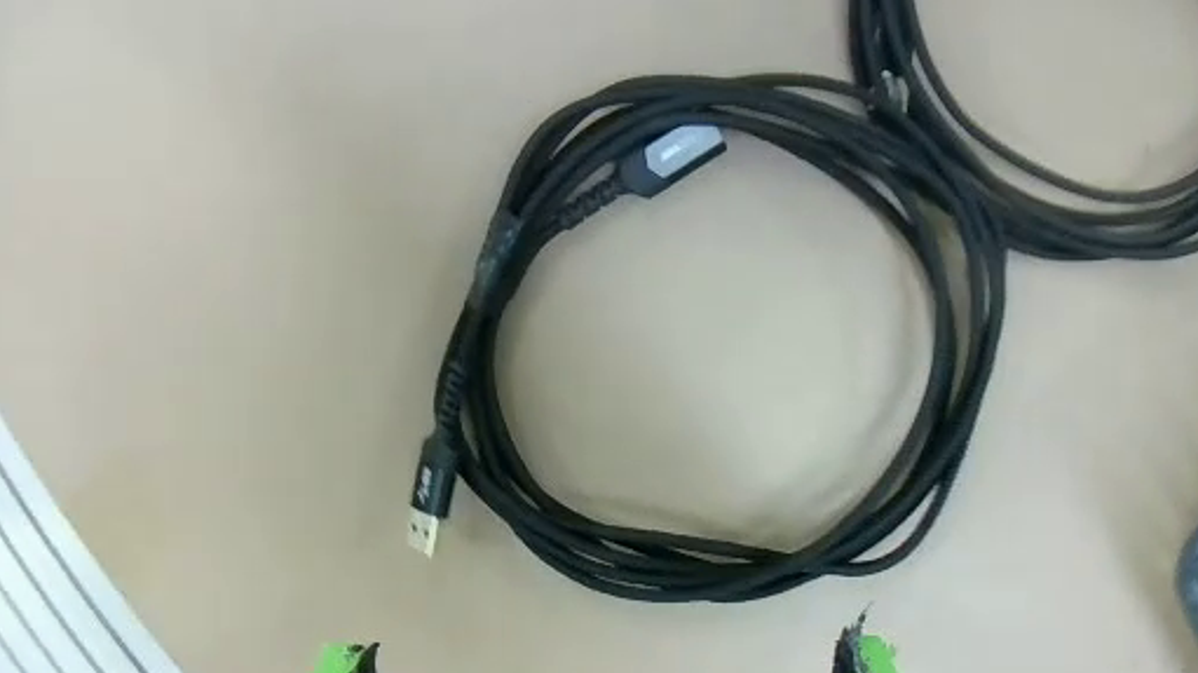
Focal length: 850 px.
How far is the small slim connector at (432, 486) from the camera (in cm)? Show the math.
Actual size: about 3.6 cm
Opposite edges: (419, 552), (443, 439)
Apparent size = sqrt((443 - 419)^2 + (552 - 439)^2) = 116 px
Distance = focal length * actual size / apparent size = 850 * 3.6 / 116 = 26.4 cm
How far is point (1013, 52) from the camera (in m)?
0.248
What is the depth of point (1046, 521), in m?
0.263
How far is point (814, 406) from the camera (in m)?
0.262
